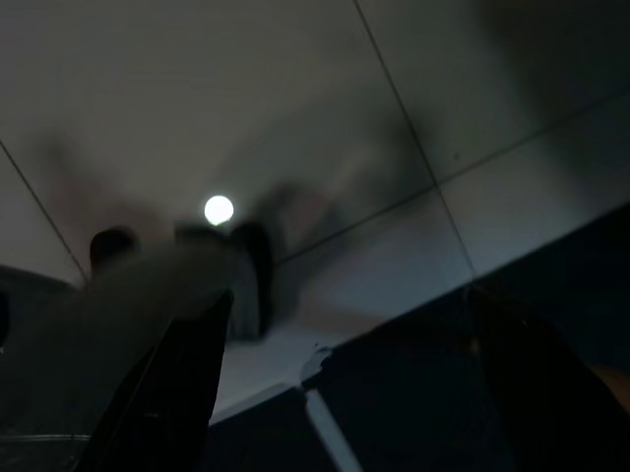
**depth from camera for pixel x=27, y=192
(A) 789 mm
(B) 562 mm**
(B)

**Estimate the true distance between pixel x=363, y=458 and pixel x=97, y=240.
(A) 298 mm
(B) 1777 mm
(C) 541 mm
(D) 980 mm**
(C)

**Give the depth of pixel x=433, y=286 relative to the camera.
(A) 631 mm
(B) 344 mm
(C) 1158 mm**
(A)

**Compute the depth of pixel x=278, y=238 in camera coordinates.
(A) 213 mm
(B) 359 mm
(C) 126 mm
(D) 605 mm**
(D)

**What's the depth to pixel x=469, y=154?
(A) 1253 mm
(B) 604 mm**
(B)

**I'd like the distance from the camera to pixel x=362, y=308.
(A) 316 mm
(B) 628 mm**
(B)

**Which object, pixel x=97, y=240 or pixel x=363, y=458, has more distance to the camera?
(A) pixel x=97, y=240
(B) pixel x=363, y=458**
(B)

